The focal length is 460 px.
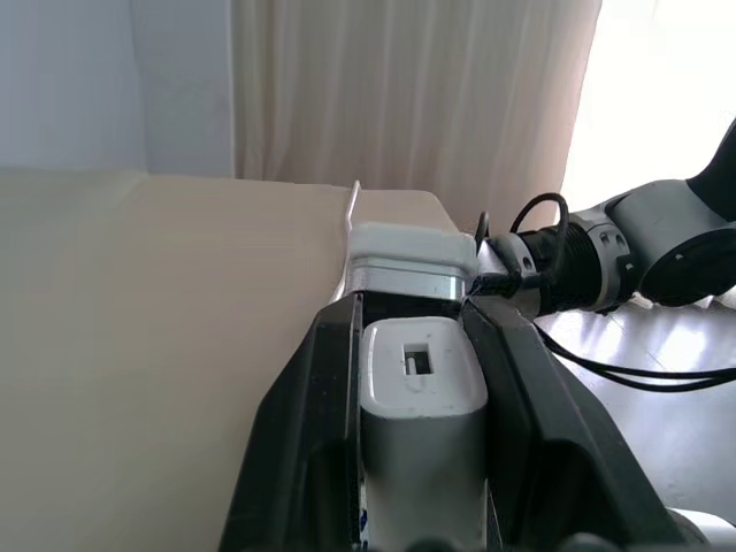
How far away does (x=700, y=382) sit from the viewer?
291 millimetres

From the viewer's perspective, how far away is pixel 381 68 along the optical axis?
1276mm

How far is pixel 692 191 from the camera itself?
27.9 cm

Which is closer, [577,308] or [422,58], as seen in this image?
[577,308]

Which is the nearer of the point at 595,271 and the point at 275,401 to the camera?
the point at 275,401

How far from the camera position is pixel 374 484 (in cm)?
7.4

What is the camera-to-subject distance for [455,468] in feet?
0.236

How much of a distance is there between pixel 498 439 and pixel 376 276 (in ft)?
0.218

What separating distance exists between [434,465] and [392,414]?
11 millimetres

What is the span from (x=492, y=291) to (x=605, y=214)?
98mm

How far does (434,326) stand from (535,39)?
141.8 cm

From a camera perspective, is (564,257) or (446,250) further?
(564,257)

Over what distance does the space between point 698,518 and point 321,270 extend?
0.355 m

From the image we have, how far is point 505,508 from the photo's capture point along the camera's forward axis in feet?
0.220

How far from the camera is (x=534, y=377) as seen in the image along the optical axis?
67mm

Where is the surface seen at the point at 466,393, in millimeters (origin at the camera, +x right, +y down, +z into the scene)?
(15, 18, 72)

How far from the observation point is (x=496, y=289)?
275mm

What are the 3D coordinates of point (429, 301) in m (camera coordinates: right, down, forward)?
(0.017, 0.007, 0.126)

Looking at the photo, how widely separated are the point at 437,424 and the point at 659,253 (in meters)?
0.260

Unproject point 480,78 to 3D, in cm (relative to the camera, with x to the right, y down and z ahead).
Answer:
(31.9, -57.6, 130.3)

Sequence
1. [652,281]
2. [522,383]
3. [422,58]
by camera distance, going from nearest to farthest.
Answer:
[522,383] → [652,281] → [422,58]

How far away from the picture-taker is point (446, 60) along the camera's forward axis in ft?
4.170

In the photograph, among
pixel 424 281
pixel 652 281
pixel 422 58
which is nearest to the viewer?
pixel 424 281
